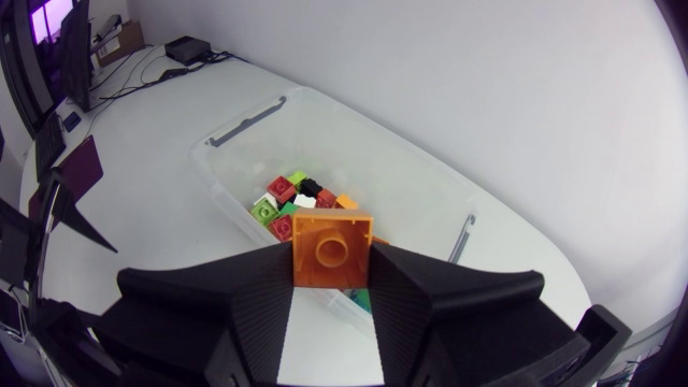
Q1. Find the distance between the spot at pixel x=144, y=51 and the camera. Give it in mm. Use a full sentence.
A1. Looking through the camera, the spot at pixel x=144, y=51 is about 838 millimetres away.

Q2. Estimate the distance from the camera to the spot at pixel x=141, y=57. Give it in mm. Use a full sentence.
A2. From where the picture was taken, the spot at pixel x=141, y=57 is about 782 millimetres away.

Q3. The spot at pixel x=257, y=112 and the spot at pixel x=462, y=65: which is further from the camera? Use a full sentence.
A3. Of the spot at pixel x=257, y=112 and the spot at pixel x=462, y=65, the more remote from the camera is the spot at pixel x=462, y=65.

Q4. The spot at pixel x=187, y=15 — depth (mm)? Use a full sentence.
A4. The distance between the lens and the spot at pixel x=187, y=15 is 769 millimetres.

